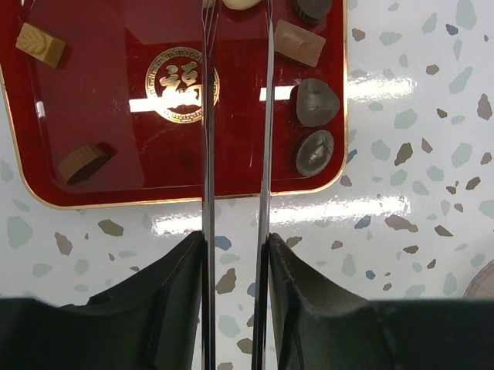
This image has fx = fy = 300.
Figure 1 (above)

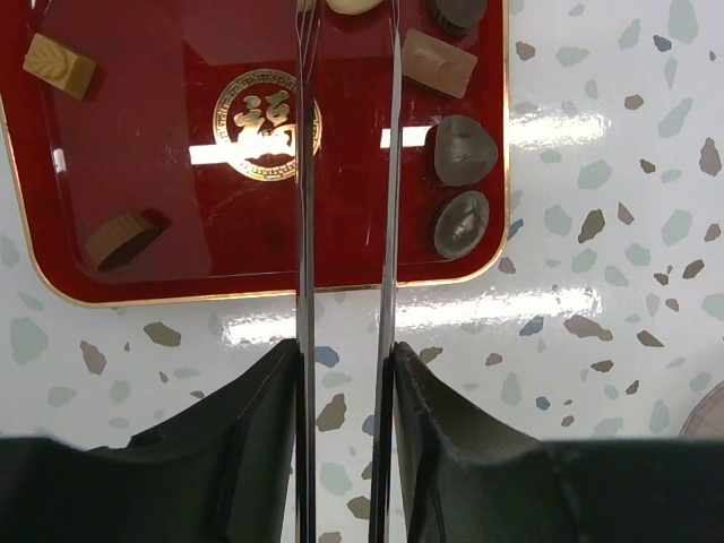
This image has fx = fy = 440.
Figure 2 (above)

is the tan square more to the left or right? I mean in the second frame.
left
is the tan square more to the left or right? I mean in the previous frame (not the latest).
left
